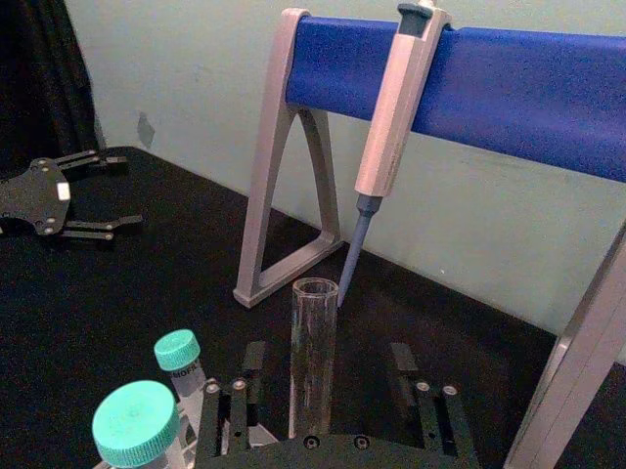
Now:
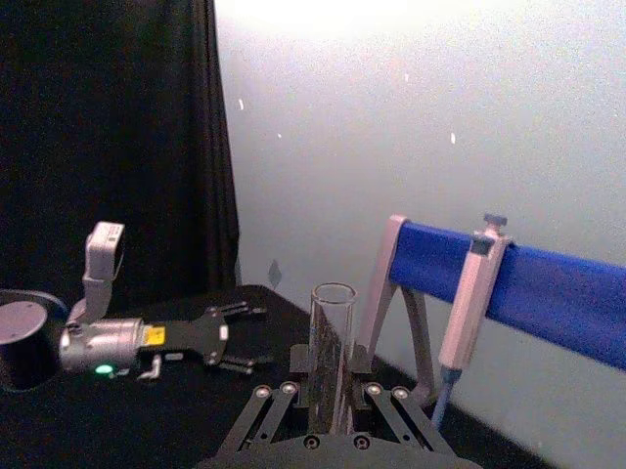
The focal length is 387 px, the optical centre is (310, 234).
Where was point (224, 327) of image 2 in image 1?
[63, 185]
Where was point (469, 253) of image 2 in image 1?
[397, 36]
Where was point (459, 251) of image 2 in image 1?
[376, 45]
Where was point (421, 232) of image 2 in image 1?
[324, 26]
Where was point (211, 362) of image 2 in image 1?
[48, 230]
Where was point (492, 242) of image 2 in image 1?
[429, 15]
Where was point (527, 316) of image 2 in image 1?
[463, 120]
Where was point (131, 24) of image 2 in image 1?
out of view
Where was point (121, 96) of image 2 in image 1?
out of view
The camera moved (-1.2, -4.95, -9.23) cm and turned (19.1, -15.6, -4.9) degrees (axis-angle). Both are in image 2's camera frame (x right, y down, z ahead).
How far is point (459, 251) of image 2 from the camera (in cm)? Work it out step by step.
Same point in image 1: (376, 45)
Lens distortion: small
Corrected for the turn = (376, 45) rotated by (-19.1, 15.6, 4.9) degrees = (492, 188)
Parallax in y = 188 - 251 = -63 px
Pixels from centre = 188 - 234 = -46 px
Depth = (focal length * move down - pixels from centre * move ahead) / parallax = (387 * (-4.95) - (-46) * (-9.23)) / (-63) = (-1915.65 - 424.58) / (-63) = -2340.23 / (-63) = 37.1 cm
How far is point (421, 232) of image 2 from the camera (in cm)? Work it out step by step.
Same point in image 1: (324, 26)
Lens distortion: small
Corrected for the turn = (324, 26) rotated by (-19.1, 15.6, 4.9) degrees = (438, 172)
Parallax in y = 172 - 232 = -60 px
Pixels from centre = 172 - 234 = -62 px
Depth = (focal length * move down - pixels from centre * move ahead) / parallax = (387 * (-4.95) - (-62) * (-9.23)) / (-60) = (-1915.65 - 572.26) / (-60) = -2487.91 / (-60) = 41.5 cm
